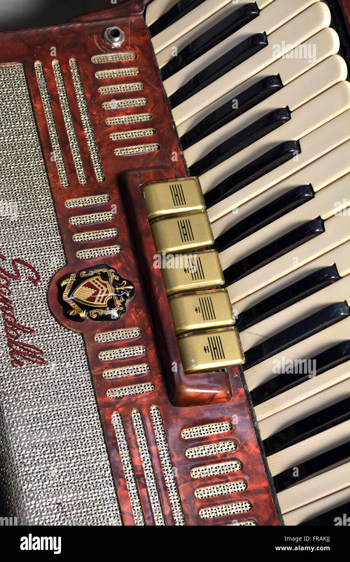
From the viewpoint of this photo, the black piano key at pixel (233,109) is 638 millimeters away.
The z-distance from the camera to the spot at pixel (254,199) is 626 millimeters.
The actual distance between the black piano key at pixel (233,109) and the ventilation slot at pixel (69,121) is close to 116 millimeters.
